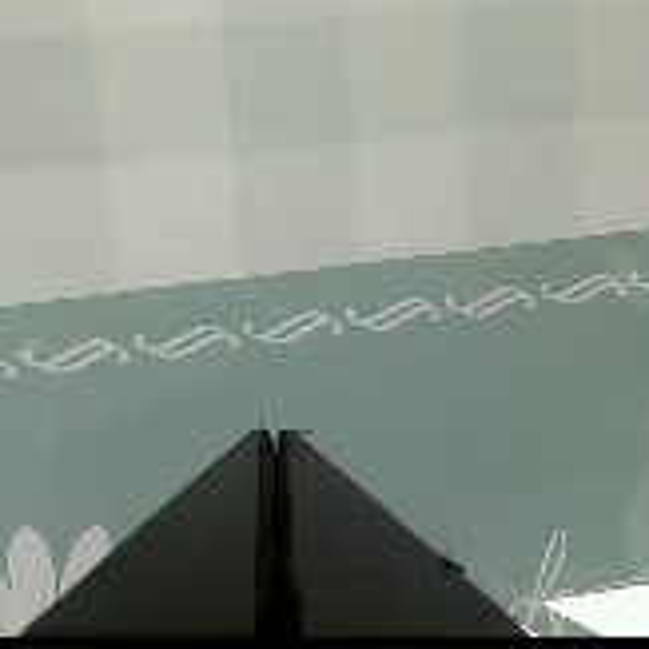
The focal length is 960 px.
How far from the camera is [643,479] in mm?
359

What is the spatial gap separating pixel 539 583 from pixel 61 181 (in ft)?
0.73

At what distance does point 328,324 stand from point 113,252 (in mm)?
73

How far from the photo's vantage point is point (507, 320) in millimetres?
332

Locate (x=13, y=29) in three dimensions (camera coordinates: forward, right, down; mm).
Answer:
(268, -88, -84)

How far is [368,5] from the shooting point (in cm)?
29.3

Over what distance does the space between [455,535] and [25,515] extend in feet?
0.48

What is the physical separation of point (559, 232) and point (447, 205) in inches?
1.68

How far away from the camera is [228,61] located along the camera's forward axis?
28.6 centimetres

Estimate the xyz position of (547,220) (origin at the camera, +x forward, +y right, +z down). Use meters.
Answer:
(0.328, 0.076, -0.035)

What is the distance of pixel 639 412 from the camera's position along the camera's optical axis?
1.158 ft

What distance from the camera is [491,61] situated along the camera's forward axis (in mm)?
309

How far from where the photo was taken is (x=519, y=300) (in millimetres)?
331

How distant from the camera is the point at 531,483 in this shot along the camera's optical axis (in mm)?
346

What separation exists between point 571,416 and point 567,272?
0.05 meters

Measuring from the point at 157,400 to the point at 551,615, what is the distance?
0.559ft

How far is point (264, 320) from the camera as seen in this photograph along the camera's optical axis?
0.31 m

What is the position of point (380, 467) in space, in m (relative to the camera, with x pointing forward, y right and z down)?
(0.329, 0.019, 0.049)
